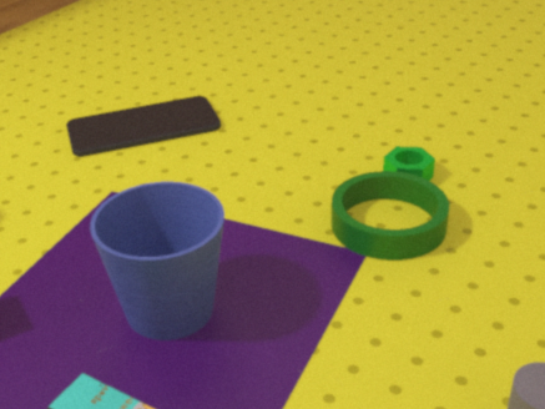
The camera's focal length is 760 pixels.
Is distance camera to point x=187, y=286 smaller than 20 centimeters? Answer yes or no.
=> No.
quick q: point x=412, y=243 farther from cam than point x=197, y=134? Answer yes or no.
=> No.
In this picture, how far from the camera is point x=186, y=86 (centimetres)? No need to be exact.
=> Around 87 centimeters.
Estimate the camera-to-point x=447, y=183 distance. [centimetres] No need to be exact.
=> Around 69 centimeters.
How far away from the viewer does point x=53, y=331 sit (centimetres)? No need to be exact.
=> Around 54 centimeters.
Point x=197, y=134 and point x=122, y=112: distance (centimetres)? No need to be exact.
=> Around 9 centimeters.
